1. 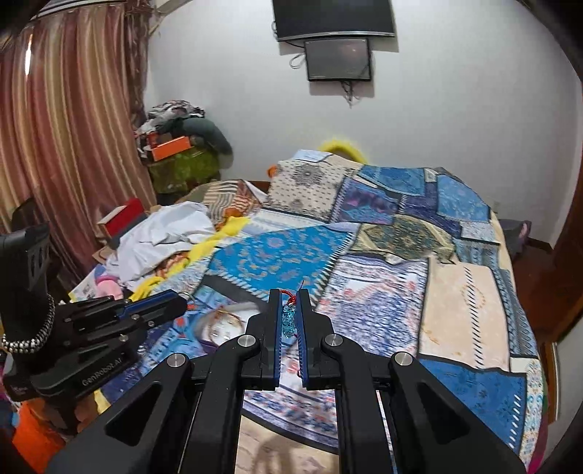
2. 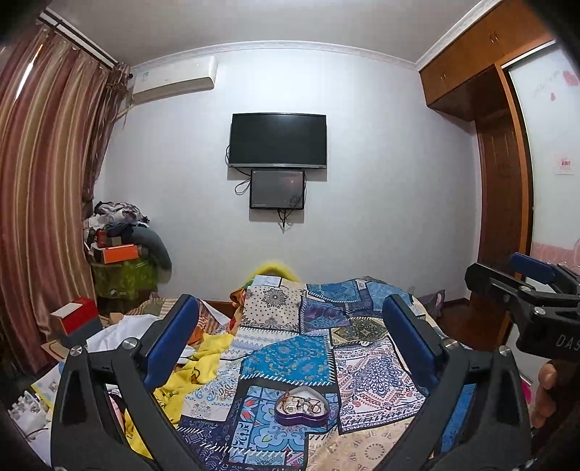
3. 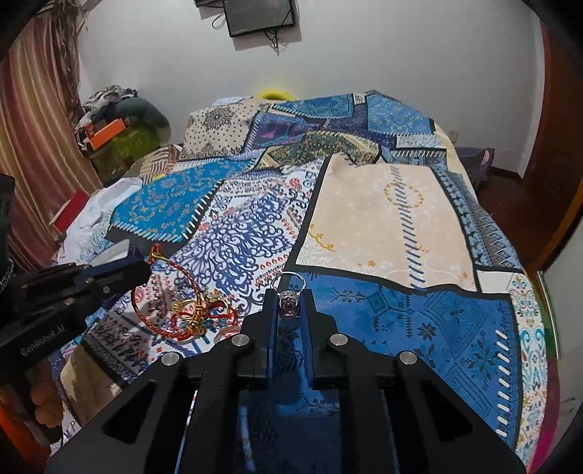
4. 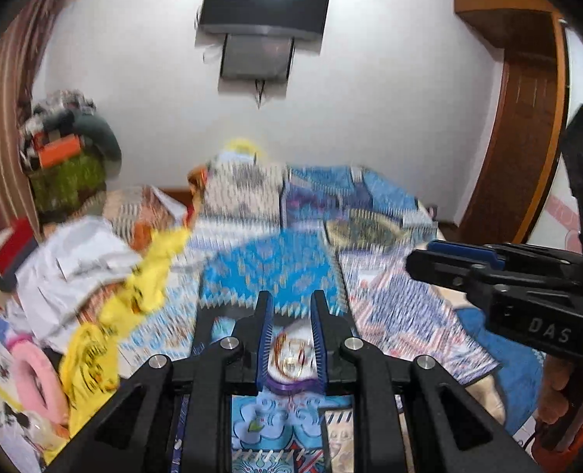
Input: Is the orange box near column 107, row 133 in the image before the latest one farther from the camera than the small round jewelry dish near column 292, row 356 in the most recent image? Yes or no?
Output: Yes
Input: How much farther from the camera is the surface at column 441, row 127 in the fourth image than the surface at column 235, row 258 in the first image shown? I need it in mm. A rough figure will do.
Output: 1073 mm
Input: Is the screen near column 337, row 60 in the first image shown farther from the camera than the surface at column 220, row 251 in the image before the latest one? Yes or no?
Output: Yes
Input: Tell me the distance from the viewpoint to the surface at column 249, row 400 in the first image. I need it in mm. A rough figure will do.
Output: Roughly 183 mm
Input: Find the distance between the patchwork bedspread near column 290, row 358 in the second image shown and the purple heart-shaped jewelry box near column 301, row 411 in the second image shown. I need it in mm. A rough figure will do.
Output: Roughly 199 mm
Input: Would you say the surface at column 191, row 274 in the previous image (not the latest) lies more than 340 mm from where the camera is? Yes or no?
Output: No
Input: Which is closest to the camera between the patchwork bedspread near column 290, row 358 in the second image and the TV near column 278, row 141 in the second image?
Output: The patchwork bedspread
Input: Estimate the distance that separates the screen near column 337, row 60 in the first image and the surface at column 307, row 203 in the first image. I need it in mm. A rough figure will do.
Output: Roughly 1032 mm
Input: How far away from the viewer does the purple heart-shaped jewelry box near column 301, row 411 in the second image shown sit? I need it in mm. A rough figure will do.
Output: Roughly 308 mm
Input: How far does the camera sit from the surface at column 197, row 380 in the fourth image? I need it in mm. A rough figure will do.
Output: Roughly 59 mm
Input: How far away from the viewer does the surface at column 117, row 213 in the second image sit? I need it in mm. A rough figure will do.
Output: Roughly 1327 mm
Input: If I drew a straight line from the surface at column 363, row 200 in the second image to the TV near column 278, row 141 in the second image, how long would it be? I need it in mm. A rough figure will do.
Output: Roughly 803 mm
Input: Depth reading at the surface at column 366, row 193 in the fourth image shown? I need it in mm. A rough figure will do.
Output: Roughly 832 mm
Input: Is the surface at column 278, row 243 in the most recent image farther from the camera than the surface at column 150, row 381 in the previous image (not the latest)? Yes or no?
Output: Yes
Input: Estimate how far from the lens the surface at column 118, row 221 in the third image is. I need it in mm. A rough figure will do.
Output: Roughly 313 mm
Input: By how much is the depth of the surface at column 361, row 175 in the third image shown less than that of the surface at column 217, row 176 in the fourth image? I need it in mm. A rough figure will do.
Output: 363 mm
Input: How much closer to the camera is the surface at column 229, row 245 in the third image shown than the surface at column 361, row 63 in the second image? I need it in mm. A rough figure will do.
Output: 1379 mm
